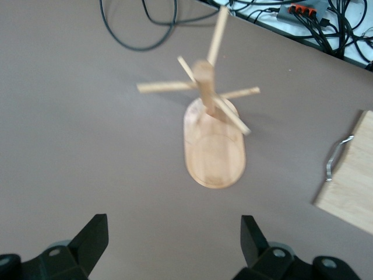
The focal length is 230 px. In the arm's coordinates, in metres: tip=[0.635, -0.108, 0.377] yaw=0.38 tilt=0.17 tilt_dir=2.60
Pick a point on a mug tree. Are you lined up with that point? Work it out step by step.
Mug tree: pixel (213, 146)
Going straight down, the gripper lands at: (201, 176)
Error right in the image: about 0.030 m
Error up in the image: about 0.070 m
Image right, in the arm's axes = (cos(yaw), sin(yaw)) = (cos(0.38), sin(0.38)) = (0.929, 0.371)
Image up, in the arm's axes = (-sin(yaw), cos(yaw)) = (-0.371, 0.929)
Move = error right * image right + error up * image up = 0.030 * (0.929, 0.371) + 0.070 * (-0.371, 0.929) = (0.002, 0.076) m
Target = tip + move = (0.635, -0.108) + (0.002, 0.076) = (0.637, -0.032) m
Distance to move = sqrt(0.002^2 + 0.076^2) = 0.076 m
Lined up (within 0.02 m)? 0.076 >= 0.02, so no
